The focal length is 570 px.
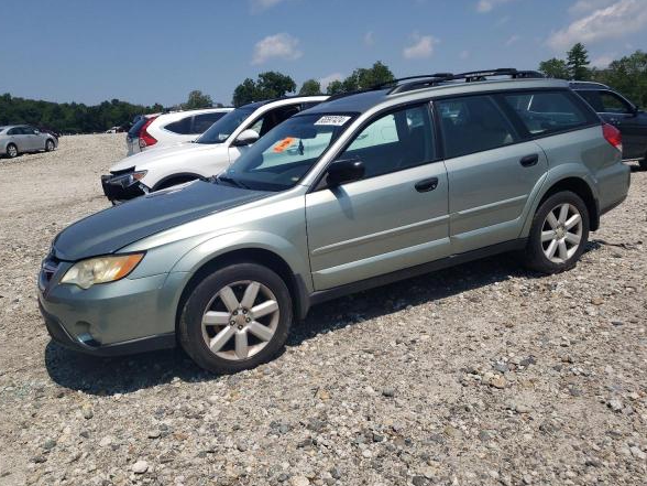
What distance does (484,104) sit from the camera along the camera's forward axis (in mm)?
4916

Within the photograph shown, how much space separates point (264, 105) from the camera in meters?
8.39

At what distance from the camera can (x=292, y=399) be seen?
3.55 m

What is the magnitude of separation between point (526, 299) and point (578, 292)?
459mm

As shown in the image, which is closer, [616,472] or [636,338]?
[616,472]

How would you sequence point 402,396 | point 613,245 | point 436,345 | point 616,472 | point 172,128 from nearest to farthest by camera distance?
point 616,472, point 402,396, point 436,345, point 613,245, point 172,128

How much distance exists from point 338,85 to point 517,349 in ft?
247

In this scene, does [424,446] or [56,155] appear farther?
[56,155]

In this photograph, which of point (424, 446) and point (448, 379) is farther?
point (448, 379)

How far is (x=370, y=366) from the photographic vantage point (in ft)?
12.7

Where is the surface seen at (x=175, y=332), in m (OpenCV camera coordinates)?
(-0.96, 0.58, 3.70)

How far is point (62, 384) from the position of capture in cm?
399

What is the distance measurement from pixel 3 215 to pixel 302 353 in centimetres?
974

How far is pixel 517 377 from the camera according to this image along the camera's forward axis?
142 inches

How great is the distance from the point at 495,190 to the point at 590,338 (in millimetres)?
1397

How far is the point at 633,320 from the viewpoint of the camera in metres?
4.30

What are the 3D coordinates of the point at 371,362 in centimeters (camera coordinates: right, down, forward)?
(33, 82, 394)

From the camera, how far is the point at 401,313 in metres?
4.73

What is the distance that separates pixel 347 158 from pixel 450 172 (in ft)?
2.89

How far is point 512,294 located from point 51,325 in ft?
12.0

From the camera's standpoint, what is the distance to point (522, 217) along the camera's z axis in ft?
16.2

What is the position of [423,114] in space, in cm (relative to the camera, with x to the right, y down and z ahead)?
(80, -104, 461)

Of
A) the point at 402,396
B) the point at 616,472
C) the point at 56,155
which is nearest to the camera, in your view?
the point at 616,472
